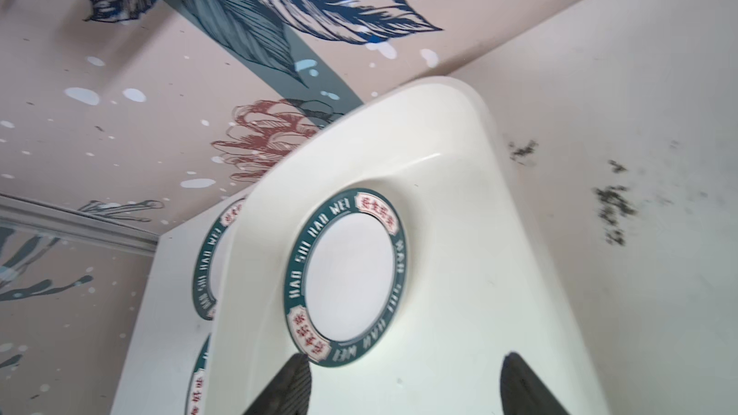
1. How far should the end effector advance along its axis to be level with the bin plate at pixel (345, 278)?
20.9 centimetres
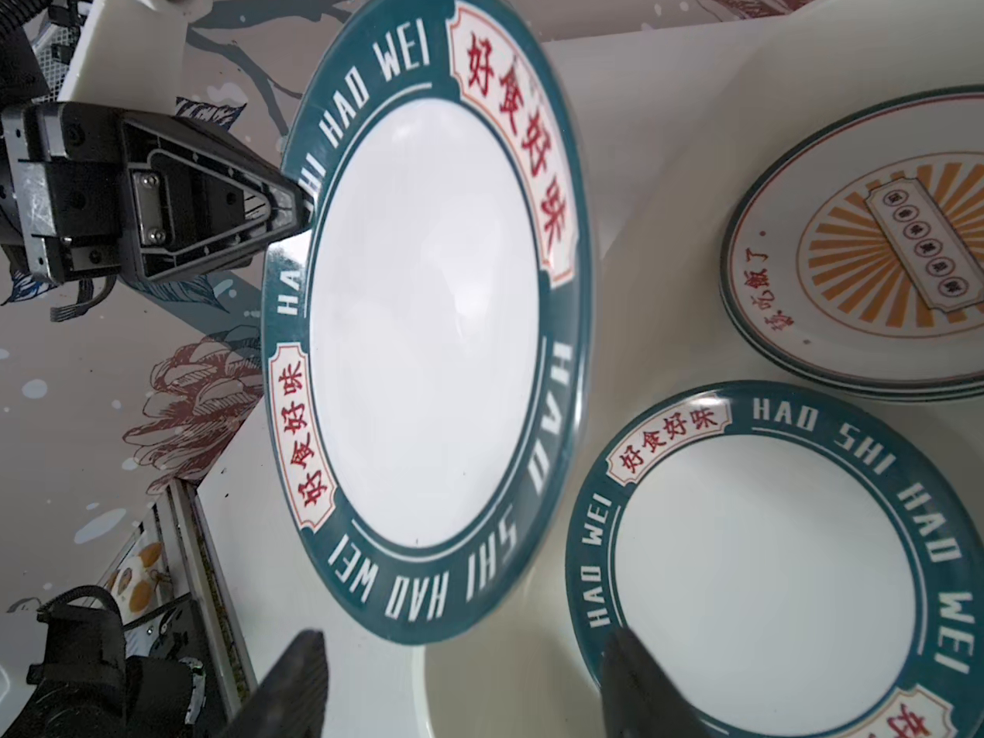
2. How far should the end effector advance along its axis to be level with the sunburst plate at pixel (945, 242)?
21.0 centimetres
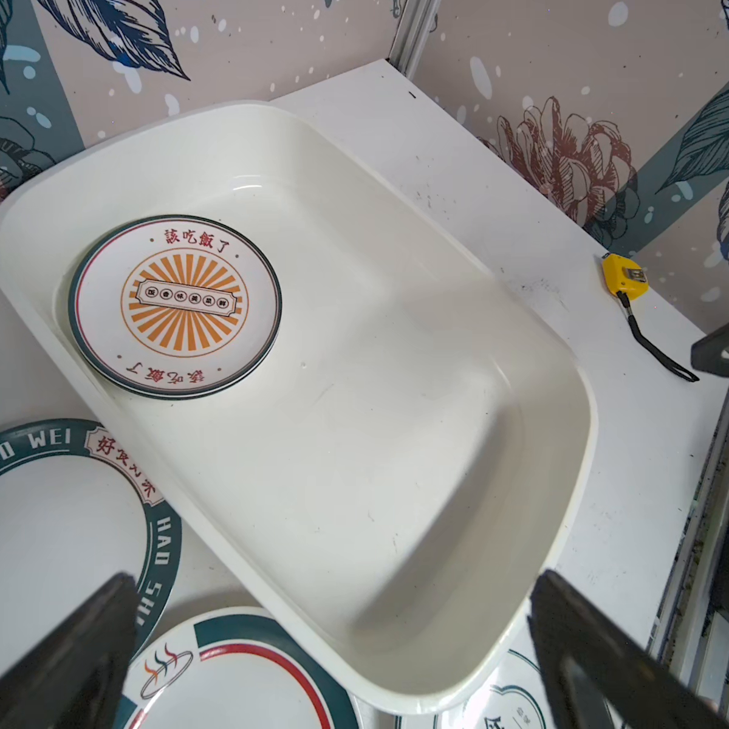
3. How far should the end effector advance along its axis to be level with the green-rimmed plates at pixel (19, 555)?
13.1 centimetres
